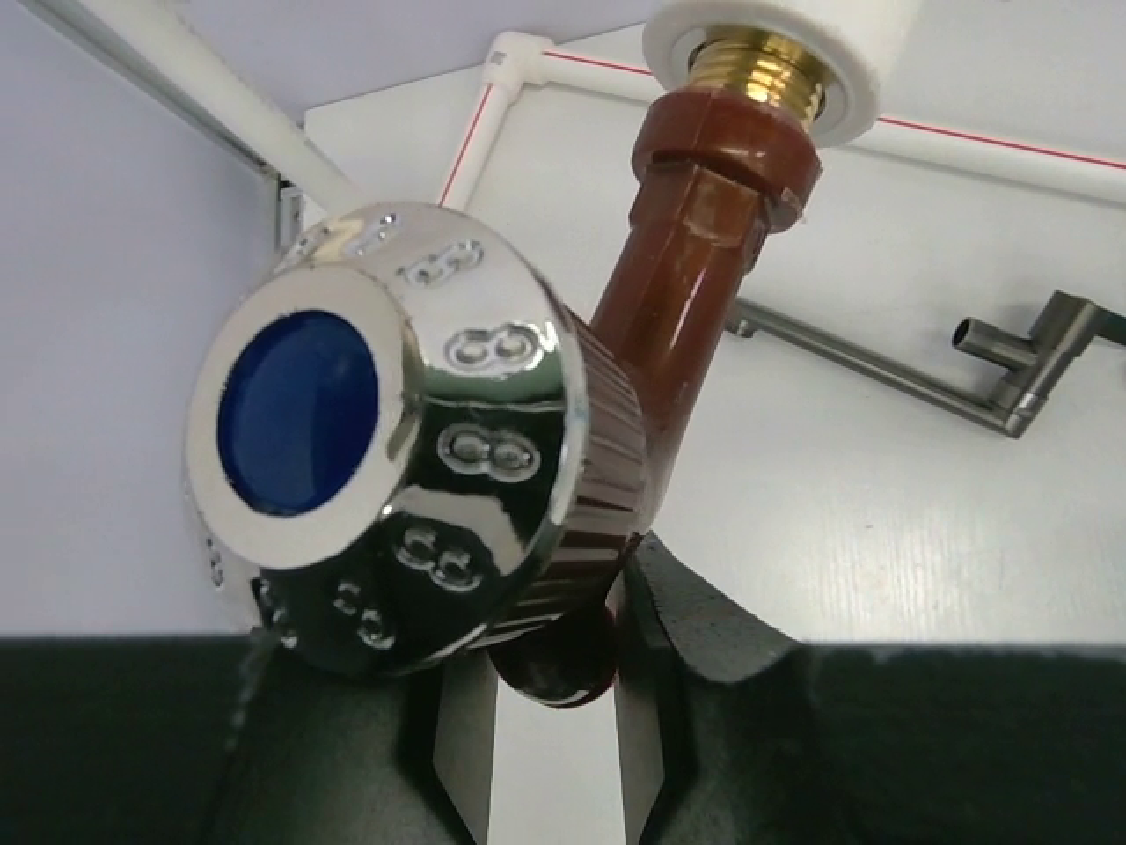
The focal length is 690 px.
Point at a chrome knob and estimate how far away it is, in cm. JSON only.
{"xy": [416, 448], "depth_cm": 5.6}
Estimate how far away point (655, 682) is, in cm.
7.1
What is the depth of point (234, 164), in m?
0.633
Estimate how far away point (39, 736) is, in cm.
3.1
